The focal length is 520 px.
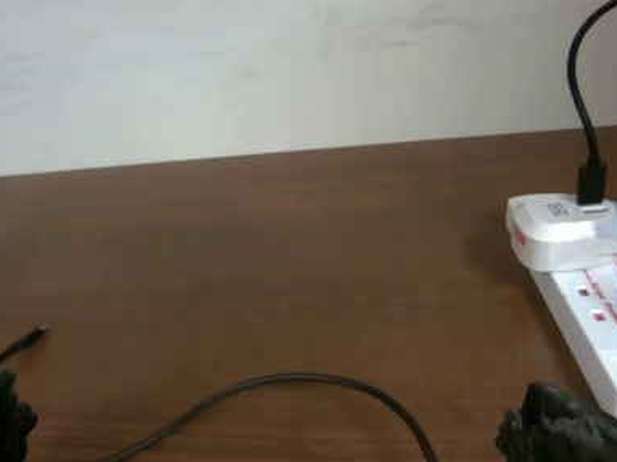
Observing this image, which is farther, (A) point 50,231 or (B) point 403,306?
(A) point 50,231

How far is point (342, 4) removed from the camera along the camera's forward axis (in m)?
0.540

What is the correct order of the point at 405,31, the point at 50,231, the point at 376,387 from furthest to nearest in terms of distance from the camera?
the point at 405,31 > the point at 50,231 > the point at 376,387

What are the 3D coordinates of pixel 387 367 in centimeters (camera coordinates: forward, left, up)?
(32.8, -4.8, -8.4)

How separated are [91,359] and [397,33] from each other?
43.6cm

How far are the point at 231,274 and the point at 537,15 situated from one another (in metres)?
0.412

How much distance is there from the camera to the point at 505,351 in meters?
0.333

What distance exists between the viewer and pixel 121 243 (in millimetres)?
483

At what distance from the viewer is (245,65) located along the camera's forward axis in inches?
22.69

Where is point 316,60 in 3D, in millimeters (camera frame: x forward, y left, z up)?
(572, -8, 189)

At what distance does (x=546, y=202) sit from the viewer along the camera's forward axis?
1.192 feet

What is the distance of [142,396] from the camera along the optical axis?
322mm

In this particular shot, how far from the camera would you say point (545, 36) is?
556 mm

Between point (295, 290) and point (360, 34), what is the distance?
307 mm

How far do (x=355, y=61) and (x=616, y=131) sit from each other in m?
0.298

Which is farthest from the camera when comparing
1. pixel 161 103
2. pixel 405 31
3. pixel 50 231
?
pixel 161 103

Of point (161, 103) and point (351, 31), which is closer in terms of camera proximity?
point (351, 31)

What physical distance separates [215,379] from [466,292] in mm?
186

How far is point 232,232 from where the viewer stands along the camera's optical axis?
48.3 cm

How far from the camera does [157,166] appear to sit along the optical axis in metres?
0.631

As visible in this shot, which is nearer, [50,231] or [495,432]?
[495,432]

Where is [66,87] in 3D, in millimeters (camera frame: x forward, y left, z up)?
(592, 286, 170)
